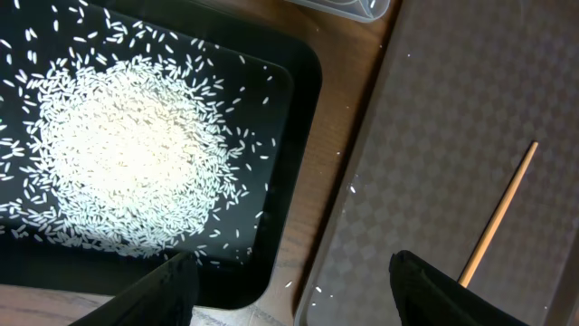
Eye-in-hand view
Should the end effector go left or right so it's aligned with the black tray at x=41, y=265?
Left, that's it.
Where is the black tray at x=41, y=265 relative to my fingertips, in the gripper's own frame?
It's 167 mm to the left, 74 mm down and 73 mm forward in the gripper's frame.
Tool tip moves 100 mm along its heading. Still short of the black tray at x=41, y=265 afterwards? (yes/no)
No.
